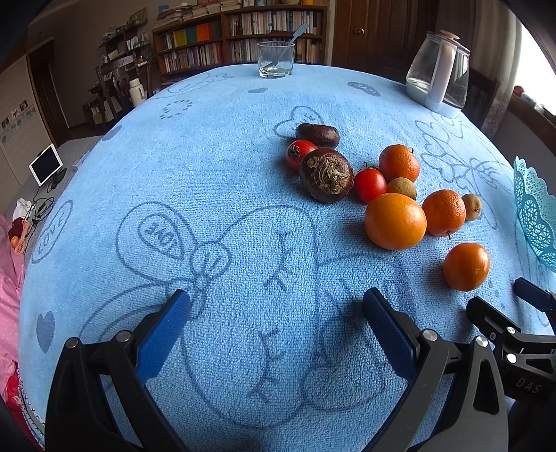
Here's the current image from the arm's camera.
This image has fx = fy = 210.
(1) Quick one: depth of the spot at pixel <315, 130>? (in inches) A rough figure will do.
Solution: It's roughly 7 in from the lens.
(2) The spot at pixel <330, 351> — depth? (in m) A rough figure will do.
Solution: Maybe 0.09 m.
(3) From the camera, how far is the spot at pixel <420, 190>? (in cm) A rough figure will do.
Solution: It's about 17 cm away.
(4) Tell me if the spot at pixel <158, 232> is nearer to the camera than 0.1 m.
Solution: no
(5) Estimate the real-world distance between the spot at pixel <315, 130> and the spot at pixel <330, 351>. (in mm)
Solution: Around 168 mm.
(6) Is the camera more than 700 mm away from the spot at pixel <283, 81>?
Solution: no
